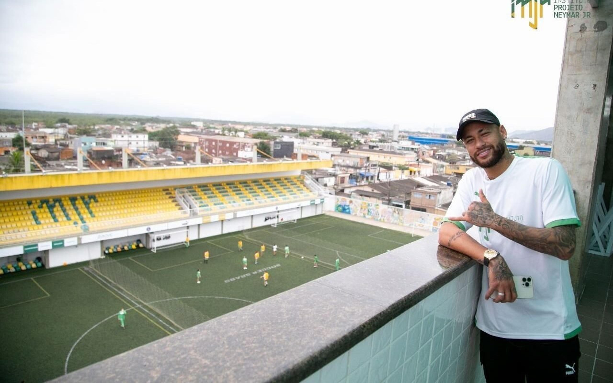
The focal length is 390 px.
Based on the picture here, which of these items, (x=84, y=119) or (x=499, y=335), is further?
(x=84, y=119)

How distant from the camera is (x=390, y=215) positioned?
24.5 metres

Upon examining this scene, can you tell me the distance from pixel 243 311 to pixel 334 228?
22.0 meters

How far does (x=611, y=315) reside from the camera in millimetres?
4160

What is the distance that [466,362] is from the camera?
2225mm

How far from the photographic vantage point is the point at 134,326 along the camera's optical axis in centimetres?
1070

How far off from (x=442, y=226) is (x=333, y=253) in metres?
16.3

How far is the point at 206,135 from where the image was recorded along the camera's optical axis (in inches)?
1207

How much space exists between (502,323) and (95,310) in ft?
40.9

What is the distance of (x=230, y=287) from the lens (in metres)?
13.7

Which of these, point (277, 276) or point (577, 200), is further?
point (277, 276)

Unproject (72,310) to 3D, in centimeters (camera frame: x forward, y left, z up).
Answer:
(1155, 691, -353)

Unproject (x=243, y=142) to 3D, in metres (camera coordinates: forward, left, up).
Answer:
(29.22, 4.75, 3.64)

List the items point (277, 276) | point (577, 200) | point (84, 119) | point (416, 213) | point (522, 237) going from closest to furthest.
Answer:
point (522, 237), point (577, 200), point (277, 276), point (416, 213), point (84, 119)

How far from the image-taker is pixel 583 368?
3131 millimetres

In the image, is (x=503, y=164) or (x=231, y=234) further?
(x=231, y=234)

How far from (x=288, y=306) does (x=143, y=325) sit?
10.9 m

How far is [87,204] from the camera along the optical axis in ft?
59.9

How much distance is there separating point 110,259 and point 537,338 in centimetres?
1746

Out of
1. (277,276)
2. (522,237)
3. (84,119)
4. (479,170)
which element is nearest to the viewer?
(522,237)

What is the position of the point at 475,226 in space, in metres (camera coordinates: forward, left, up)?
(2.38, -1.03, -0.22)

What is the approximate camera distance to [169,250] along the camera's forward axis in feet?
59.1

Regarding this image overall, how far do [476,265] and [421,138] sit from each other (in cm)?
5854
